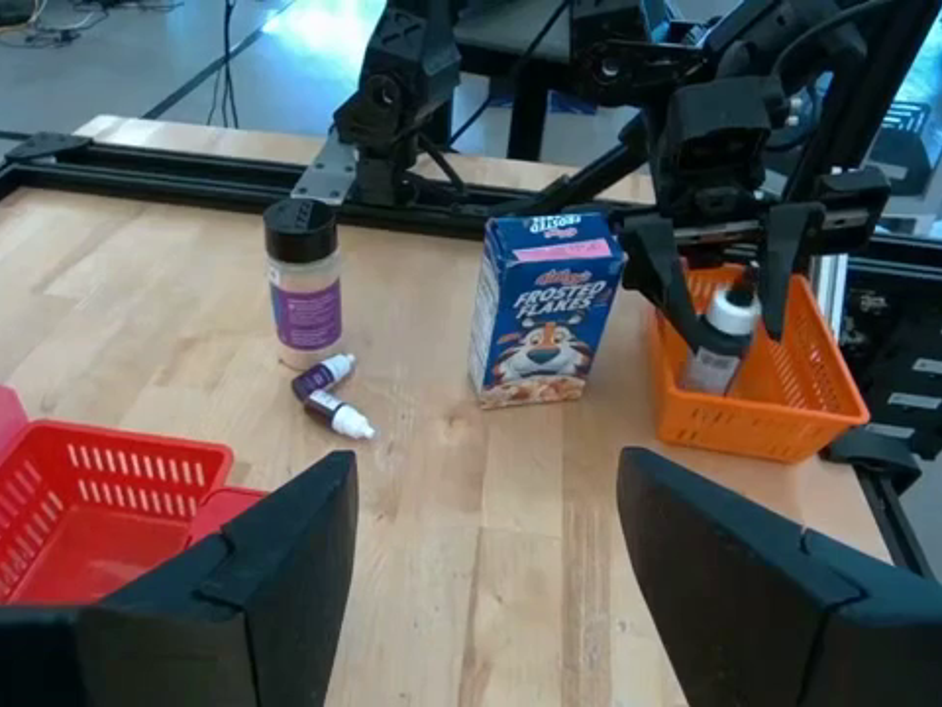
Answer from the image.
Input: Moving the blue cereal carton seen at column 552, row 262 horizontally to reach the spice jar: right or left?
Output: left
Input: In the wrist camera image, does the blue cereal carton seen at column 552, row 262 need to be moved right or left to be at the orange bin seen at column 787, row 421?
Output: right
Input: Is moving left what the red basket tray seen at column 77, row 517 must do to come in line with the stationary gripper? Answer yes or no.
Output: no
Input: If the robot picked up the red basket tray seen at column 77, row 517, which way would it have to carry it in the image to reach the blue cereal carton seen at column 552, row 262, down or up?
Output: up
Input: If someone slid the blue cereal carton seen at column 552, row 262 over to the orange bin seen at column 787, row 421, would it travel up or down in the frame?
Output: down
Input: To get the red basket tray seen at column 77, row 517 onto the spice jar, is the required image direction down or up?
Output: up
